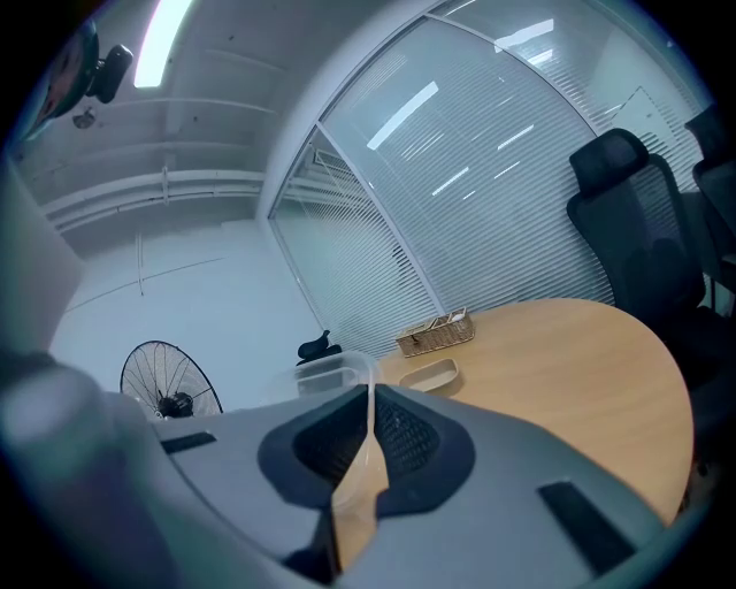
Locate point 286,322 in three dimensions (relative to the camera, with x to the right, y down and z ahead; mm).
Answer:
(-798, 246, 1567)

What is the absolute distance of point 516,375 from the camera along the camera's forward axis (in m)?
0.294

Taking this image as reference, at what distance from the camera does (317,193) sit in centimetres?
119.9

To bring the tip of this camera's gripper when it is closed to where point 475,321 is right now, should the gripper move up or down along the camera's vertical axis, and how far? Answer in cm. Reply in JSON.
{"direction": "down", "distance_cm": 5.6}

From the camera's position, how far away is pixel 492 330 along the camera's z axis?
1.771 ft

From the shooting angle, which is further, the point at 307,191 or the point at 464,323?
the point at 307,191

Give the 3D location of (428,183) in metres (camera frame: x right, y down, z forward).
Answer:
(0.290, -0.566, 0.753)

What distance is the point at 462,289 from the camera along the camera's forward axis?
81.9 cm

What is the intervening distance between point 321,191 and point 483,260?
1.184 meters

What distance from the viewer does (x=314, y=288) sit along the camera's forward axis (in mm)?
1562

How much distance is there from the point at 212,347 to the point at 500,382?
1.829 meters

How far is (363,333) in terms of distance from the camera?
4.384 feet

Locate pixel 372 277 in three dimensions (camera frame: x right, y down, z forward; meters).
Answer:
(0.012, -0.126, 1.131)

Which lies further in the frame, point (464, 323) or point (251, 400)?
point (251, 400)

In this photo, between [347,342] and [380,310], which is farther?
[347,342]

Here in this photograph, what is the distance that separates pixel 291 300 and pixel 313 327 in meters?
0.349

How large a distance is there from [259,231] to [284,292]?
86.8cm

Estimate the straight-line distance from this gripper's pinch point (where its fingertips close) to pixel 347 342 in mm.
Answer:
1443

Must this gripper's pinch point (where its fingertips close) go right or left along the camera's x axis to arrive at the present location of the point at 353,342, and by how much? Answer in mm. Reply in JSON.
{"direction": "left", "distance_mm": 133}

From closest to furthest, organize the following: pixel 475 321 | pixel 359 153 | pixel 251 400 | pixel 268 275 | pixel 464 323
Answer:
pixel 464 323, pixel 475 321, pixel 359 153, pixel 251 400, pixel 268 275

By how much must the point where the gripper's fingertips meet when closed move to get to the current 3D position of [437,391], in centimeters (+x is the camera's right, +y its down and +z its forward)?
(16.8, 17.3, 26.4)

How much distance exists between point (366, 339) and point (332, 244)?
77.8cm

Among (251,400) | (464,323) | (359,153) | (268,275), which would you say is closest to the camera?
(464,323)

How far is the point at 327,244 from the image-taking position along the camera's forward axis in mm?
1294

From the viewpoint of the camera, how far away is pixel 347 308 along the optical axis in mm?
1365

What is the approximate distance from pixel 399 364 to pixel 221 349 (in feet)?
4.808

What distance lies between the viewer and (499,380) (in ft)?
1.048
